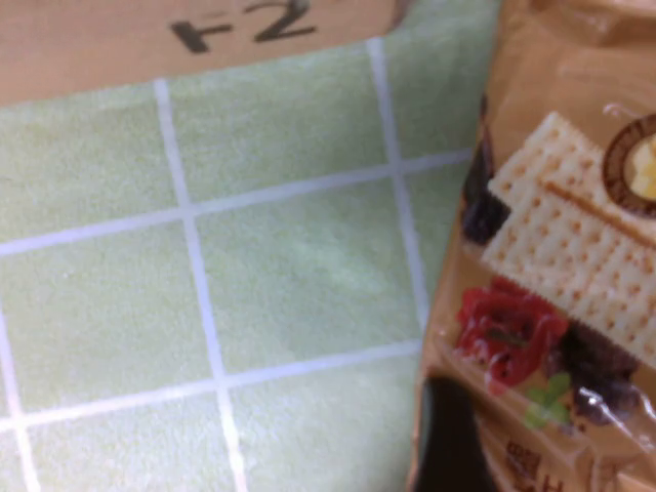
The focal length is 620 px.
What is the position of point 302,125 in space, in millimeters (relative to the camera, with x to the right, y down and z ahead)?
(-5, -32, 146)

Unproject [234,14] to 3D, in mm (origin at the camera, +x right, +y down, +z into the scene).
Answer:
(-16, -43, 110)

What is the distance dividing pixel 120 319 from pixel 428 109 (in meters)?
0.09

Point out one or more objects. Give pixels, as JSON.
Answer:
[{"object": "tan cracker snack pack", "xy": [555, 256]}]

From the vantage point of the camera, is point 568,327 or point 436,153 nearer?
point 568,327

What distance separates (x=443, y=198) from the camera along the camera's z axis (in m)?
0.14

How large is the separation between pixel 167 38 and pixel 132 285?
0.186 feet

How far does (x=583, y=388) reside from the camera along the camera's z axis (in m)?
0.11

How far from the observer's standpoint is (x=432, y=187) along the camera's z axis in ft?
0.46

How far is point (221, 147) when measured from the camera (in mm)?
147

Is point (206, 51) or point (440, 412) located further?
point (206, 51)

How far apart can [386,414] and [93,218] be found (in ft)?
0.27

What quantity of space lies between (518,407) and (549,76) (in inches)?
2.43

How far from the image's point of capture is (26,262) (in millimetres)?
145

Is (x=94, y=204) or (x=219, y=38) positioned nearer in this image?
(x=219, y=38)

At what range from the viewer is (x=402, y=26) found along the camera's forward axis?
0.14 meters

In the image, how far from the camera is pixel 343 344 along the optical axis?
0.14 metres

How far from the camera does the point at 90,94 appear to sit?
0.14 metres
